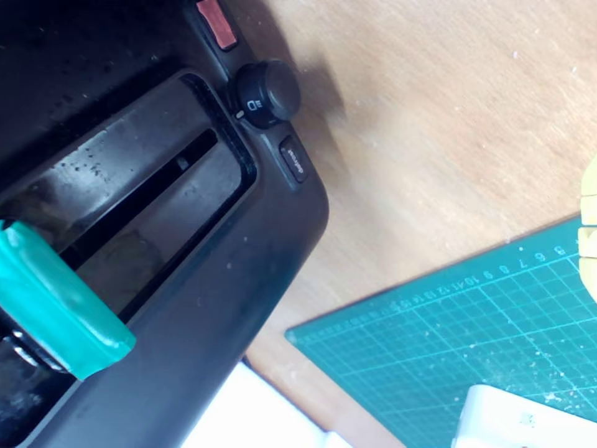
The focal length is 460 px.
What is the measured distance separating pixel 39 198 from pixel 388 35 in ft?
0.677

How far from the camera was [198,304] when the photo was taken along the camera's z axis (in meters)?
0.231

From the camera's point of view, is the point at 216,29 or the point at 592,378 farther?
the point at 592,378

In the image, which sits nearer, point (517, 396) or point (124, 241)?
point (124, 241)

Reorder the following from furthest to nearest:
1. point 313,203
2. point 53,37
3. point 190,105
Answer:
1. point 313,203
2. point 190,105
3. point 53,37

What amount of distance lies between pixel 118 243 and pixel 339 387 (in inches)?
17.17

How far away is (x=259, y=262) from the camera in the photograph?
0.269 m

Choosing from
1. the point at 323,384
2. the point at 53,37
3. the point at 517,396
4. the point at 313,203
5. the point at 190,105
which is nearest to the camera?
the point at 53,37

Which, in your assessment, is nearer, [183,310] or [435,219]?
[183,310]

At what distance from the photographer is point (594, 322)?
320 millimetres

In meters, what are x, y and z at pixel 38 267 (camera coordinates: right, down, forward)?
(-0.085, 0.014, 0.156)

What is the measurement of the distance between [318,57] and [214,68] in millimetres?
81

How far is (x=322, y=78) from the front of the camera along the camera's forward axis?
1.033 ft

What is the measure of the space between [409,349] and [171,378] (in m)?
0.292

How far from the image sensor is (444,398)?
0.472 m

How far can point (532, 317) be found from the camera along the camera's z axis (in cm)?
34.8

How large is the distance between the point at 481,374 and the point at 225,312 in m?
0.288

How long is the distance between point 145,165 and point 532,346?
0.326 metres

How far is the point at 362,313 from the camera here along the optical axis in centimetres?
45.2

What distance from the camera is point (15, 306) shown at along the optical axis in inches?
6.35

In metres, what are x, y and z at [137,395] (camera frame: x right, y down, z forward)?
(-0.070, 0.075, 0.204)

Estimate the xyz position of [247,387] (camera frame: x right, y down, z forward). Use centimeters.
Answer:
(-7.0, 22.5, 63.3)

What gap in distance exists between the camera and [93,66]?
0.675 ft
